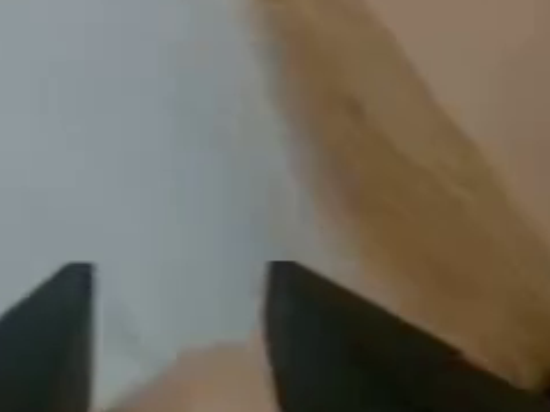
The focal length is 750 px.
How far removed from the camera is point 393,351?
80 mm

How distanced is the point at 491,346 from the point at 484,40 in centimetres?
9.0

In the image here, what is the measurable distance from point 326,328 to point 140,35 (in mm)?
84

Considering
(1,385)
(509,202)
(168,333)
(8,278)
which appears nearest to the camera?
(1,385)

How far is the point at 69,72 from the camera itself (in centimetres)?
14.4

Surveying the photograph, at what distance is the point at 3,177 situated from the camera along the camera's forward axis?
0.146 meters

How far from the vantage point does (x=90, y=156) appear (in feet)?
0.502

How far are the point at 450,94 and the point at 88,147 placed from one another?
0.087m

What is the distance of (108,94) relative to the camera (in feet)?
0.491

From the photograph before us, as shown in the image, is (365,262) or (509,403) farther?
(365,262)

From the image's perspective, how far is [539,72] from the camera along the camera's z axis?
196 mm

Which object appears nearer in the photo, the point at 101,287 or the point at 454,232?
the point at 101,287

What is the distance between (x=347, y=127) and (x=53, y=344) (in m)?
0.116

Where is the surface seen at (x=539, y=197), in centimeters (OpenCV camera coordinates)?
(6.6, -0.3, 21.3)

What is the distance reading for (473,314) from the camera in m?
0.221

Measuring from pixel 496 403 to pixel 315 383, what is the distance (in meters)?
0.024

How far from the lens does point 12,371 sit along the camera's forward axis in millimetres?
67

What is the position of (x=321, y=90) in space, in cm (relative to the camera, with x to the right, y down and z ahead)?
(0.9, -2.6, 17.1)

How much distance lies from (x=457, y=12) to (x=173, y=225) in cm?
8.0

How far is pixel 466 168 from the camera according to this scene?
7.81 inches

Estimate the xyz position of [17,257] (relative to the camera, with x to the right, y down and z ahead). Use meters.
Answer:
(-0.056, 0.011, 0.155)

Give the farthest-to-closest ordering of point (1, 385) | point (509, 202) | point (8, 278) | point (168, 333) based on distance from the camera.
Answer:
point (509, 202) → point (168, 333) → point (8, 278) → point (1, 385)

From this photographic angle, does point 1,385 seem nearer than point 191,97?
Yes
